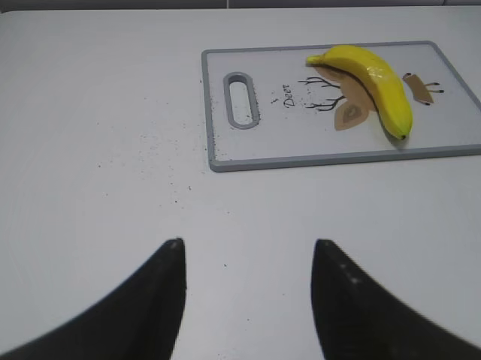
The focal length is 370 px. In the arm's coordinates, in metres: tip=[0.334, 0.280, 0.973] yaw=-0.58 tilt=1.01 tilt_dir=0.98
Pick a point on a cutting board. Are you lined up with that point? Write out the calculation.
Cutting board: pixel (297, 114)
Going straight down, the gripper lands: below the image
Error right in the image ≈ 0.069 m
Error up in the image ≈ 0.295 m
Image right, in the arm's axes = (cos(yaw), sin(yaw)) = (cos(-0.58), sin(-0.58)) = (0.836, -0.548)
Image up, in the arm's axes = (-sin(yaw), cos(yaw)) = (0.548, 0.836)
Move = error right × image right + error up × image up = 0.069 × (0.836, -0.548) + 0.295 × (0.548, 0.836) = (0.219, 0.209) m
Target = tip + move = (0.334, 0.280) + (0.219, 0.209) = (0.553, 0.489) m
Distance to move = √(0.219² + 0.209²) = 0.303 m
Lined up (within 0.02 m)? 0.303 ≥ 0.02, so no
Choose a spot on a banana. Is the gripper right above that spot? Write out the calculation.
Banana: pixel (355, 60)
Going straight down, the gripper lands: below the image
Error right in the image ≈ 0.145 m
Error up in the image ≈ 0.363 m
Image right, in the arm's axes = (cos(yaw), sin(yaw)) = (cos(-0.58), sin(-0.58)) = (0.836, -0.548)
Image up, in the arm's axes = (-sin(yaw), cos(yaw)) = (0.548, 0.836)
Move = error right × image right + error up × image up = 0.145 × (0.836, -0.548) + 0.363 × (0.548, 0.836) = (0.320, 0.224) m
Target = tip + move = (0.334, 0.280) + (0.320, 0.224) = (0.654, 0.504) m
Distance to move = √(0.320² + 0.224²) = 0.391 m
Lined up (within 0.02 m)? 0.391 ≥ 0.02, so no
